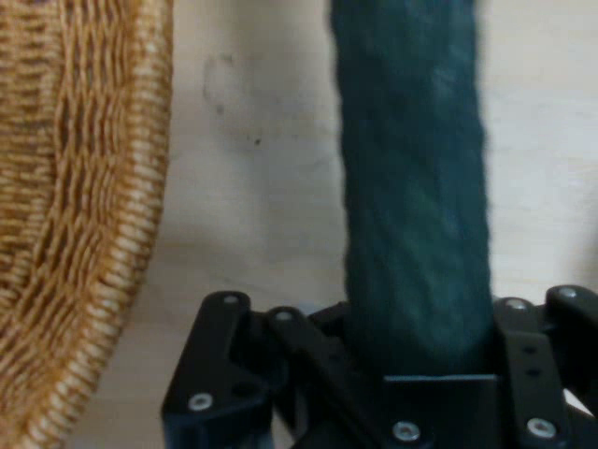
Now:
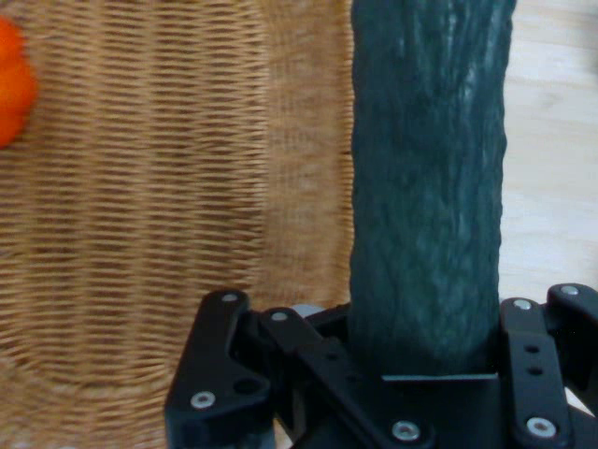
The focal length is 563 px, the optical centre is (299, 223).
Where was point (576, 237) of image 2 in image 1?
[565, 136]
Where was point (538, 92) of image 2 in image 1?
out of view
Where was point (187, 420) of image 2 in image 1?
on the gripper
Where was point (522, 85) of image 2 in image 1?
out of view
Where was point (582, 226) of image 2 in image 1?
[573, 119]
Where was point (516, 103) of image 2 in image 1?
out of view
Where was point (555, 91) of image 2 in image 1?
out of view
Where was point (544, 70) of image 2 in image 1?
out of view
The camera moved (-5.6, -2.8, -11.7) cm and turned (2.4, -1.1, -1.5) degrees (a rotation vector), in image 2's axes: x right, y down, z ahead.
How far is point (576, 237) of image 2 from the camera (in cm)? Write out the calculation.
Same point in image 1: (565, 136)
Lens distortion: small
Without the rotation = (565, 136) rotated by (-2.4, 1.1, 1.5) degrees = (579, 166)
Disparity in y = 166 - 237 = -71 px
Pixels from centre = 166 - 223 = -57 px
Depth = (focal length * move down - pixels from centre * move ahead) / disparity = (563 * (-2.8) - (-57) * (-11.7)) / (-71) = (-1576.4 - 666.9) / (-71) = -2243.3 / (-71) = 31.6 cm
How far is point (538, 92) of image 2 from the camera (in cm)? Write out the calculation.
Same point in image 1: out of view, so can't triangulate
Depth by eye: about 33.3 cm
